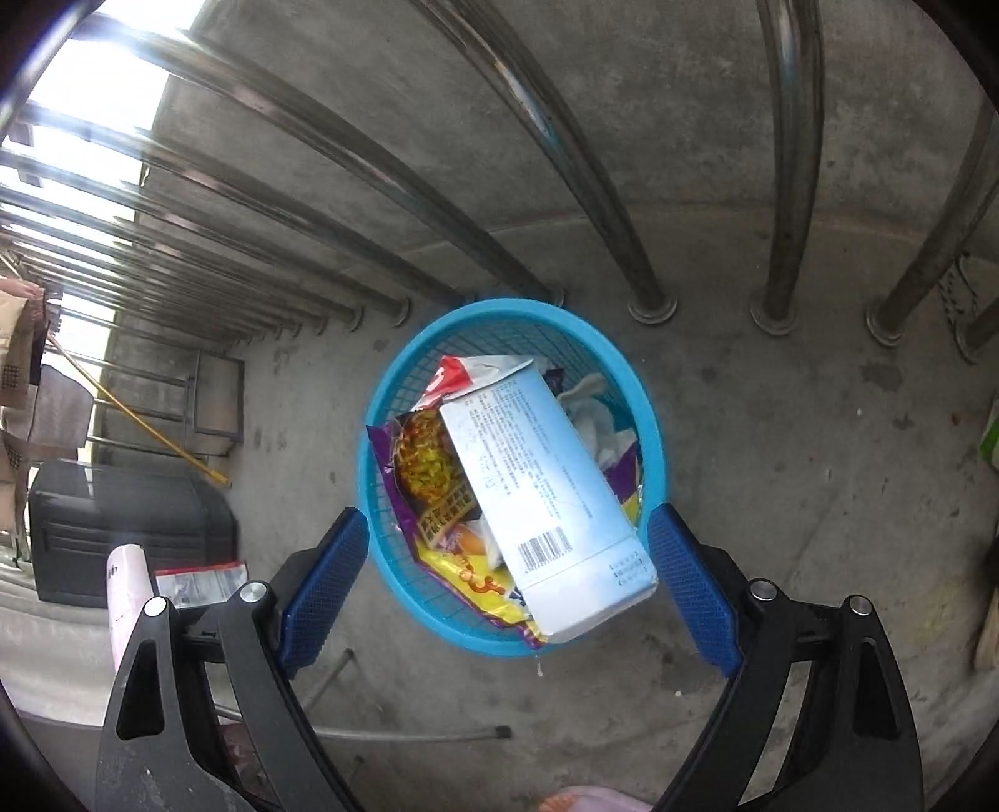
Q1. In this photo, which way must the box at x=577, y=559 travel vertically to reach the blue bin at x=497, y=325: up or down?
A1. up

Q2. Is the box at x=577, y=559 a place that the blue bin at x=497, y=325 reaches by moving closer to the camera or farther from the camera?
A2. closer

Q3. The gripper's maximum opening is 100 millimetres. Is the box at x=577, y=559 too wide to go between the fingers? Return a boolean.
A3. false

